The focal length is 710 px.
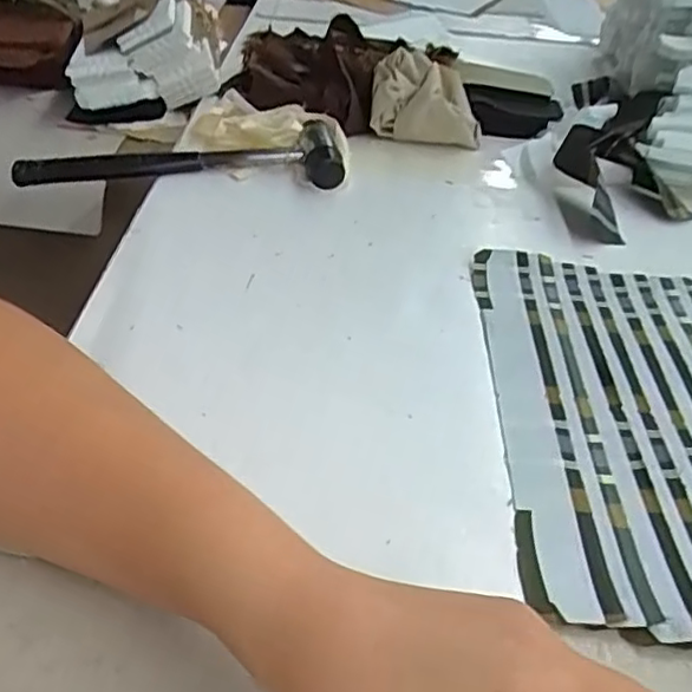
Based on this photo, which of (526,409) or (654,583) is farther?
(526,409)

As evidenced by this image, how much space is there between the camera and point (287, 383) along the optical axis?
0.423 meters

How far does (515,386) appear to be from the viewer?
38.9 cm

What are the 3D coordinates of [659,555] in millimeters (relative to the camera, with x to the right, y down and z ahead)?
(136, 91, 310)

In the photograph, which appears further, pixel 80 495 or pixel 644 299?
pixel 644 299

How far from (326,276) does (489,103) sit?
24.3cm

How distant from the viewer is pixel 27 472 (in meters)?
0.258

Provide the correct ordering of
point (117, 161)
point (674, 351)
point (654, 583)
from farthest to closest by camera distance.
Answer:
1. point (117, 161)
2. point (674, 351)
3. point (654, 583)

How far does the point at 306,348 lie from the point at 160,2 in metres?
0.388

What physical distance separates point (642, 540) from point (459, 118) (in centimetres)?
37.7

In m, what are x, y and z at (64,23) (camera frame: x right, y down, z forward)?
(-0.266, -0.305, 0.675)

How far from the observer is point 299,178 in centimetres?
54.0

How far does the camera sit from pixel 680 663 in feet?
0.913

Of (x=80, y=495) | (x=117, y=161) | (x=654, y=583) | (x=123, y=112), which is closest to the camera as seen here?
(x=80, y=495)

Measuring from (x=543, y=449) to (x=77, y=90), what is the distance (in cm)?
49.6

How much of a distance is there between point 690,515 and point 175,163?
403mm

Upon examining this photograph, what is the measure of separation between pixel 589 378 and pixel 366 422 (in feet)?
0.413

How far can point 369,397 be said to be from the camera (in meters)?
0.409

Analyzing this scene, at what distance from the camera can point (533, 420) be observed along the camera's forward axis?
0.370 metres

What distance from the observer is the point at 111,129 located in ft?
2.044

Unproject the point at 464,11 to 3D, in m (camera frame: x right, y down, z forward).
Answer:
(0.138, -0.390, 0.832)

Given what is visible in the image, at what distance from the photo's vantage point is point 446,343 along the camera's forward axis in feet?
1.403

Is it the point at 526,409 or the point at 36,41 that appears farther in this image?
the point at 36,41
